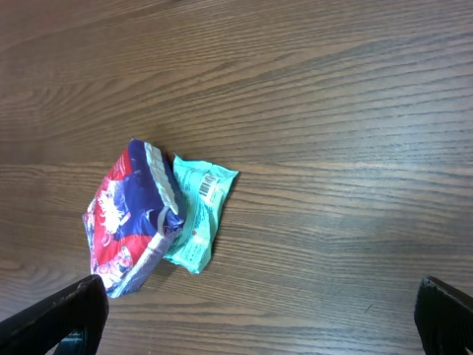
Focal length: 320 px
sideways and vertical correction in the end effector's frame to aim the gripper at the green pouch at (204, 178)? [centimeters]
In the tool frame, pointing the fingers straight at the green pouch at (204, 178) calls for a shift of 6 centimeters left and 8 centimeters down.

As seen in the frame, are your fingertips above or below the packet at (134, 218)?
The fingertips appear below the packet at (134, 218) in the frame.

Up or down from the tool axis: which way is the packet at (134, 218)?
For pointing at the packet at (134, 218), the required vertical shift in the gripper frame is down.

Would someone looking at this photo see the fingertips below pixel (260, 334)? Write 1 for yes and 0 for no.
0.

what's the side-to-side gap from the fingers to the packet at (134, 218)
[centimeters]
13 centimeters left to line up with the packet at (134, 218).

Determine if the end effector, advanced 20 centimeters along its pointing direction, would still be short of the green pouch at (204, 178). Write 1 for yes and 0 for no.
1

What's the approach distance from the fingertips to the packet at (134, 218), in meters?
The packet at (134, 218): 0.20 meters.

